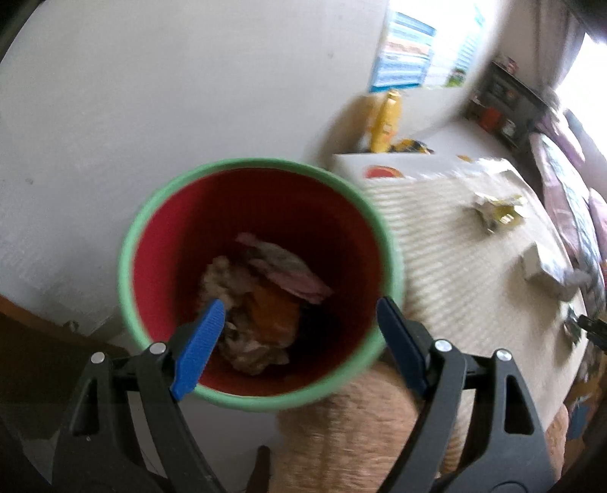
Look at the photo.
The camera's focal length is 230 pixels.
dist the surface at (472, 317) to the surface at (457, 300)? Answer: 30 mm
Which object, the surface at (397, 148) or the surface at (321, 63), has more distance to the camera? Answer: the surface at (397, 148)
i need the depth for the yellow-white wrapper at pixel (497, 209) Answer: 252 mm
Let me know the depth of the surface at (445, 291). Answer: 213 mm
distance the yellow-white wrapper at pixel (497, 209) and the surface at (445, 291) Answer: 170 mm
